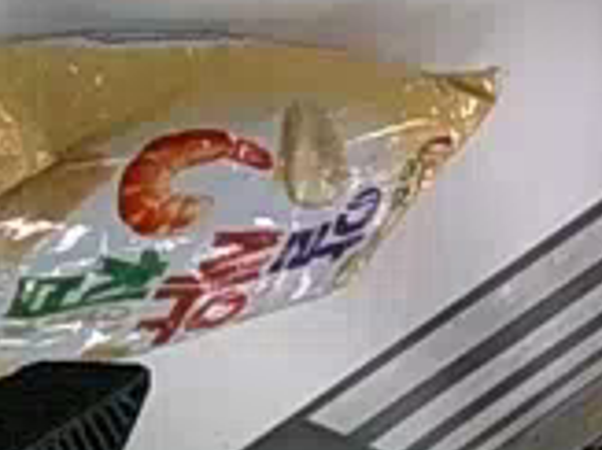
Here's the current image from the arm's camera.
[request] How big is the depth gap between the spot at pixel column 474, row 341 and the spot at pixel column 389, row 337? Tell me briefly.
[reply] I'd say 115.2 inches.
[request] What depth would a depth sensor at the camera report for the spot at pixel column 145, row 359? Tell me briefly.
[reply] It's about 20.0 inches away.
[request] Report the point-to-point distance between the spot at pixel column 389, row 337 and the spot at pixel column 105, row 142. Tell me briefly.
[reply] Somewhere around 18.3 inches.
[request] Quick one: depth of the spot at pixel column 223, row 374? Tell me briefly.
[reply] It's roughly 23.0 inches from the lens.
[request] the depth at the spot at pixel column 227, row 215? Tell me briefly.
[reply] That's 11.9 inches.
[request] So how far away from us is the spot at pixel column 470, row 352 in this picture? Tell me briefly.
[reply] Roughly 147.3 inches from the viewpoint.
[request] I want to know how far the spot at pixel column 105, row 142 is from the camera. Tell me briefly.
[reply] 10.4 inches, roughly.
